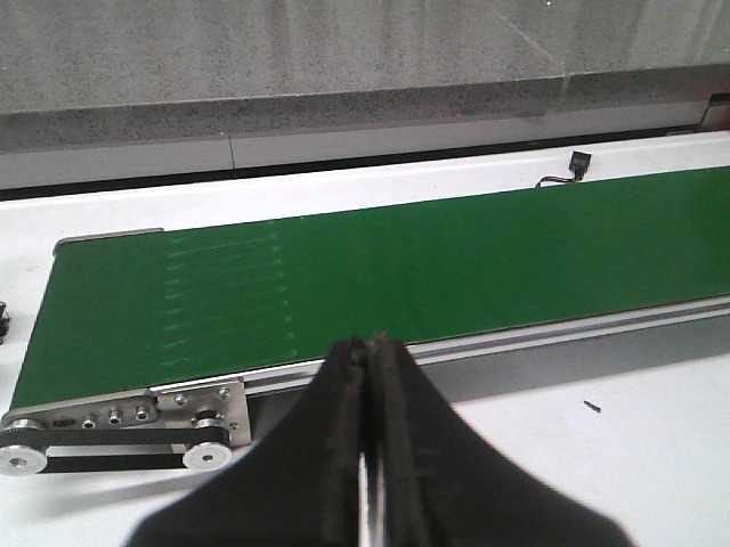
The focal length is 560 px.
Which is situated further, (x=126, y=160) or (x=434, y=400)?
(x=126, y=160)

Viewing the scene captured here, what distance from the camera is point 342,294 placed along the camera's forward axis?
0.388 metres

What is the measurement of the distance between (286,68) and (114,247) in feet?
0.983

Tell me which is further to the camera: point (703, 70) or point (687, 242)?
point (703, 70)

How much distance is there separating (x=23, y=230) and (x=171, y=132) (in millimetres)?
169

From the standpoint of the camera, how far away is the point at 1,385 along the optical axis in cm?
40.9

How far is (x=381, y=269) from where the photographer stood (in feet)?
1.340

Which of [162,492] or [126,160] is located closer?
[162,492]

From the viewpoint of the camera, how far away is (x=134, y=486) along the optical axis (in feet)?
1.159

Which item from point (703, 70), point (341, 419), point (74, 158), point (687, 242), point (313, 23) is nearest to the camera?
point (341, 419)

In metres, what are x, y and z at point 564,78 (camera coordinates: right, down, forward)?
(0.220, -0.189, 0.625)

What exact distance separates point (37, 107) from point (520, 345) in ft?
1.587

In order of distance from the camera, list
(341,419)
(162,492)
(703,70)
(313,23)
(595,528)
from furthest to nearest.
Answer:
(313,23)
(703,70)
(162,492)
(341,419)
(595,528)

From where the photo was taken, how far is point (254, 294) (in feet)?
1.268

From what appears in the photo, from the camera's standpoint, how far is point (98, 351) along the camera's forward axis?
34.6 centimetres

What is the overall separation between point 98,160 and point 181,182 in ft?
0.275

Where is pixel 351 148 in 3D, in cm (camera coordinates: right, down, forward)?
(-1.6, -11.4, 64.0)

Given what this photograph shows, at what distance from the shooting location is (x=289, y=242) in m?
0.430

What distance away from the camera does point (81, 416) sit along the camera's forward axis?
318mm

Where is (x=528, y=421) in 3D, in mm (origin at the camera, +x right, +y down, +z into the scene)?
(115, 122, 397)

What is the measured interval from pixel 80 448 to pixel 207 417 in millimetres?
71

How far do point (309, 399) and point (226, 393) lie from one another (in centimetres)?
27.3

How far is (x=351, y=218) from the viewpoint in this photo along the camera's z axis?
0.455 meters
